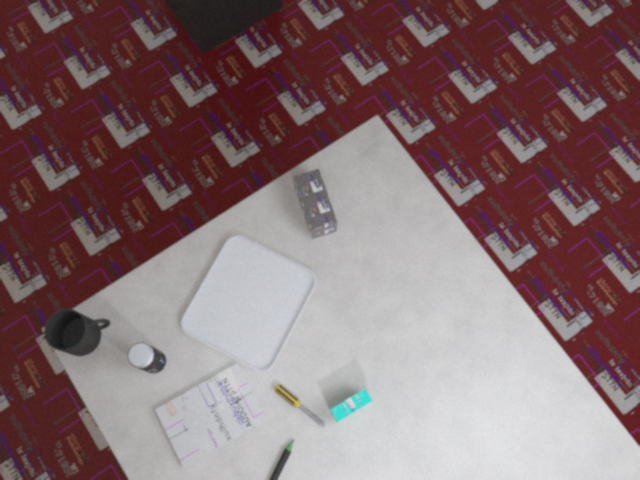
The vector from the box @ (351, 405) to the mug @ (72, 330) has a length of 2 feet.
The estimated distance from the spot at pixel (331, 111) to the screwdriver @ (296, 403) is 4 feet.
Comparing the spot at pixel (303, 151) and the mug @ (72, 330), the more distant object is the spot at pixel (303, 151).
